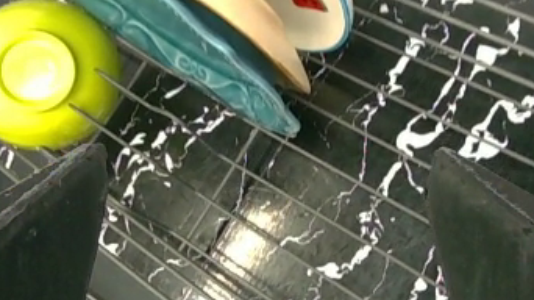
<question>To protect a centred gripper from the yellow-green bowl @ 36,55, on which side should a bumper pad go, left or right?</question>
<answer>left</answer>
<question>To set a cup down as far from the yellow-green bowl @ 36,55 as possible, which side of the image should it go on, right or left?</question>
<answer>right</answer>
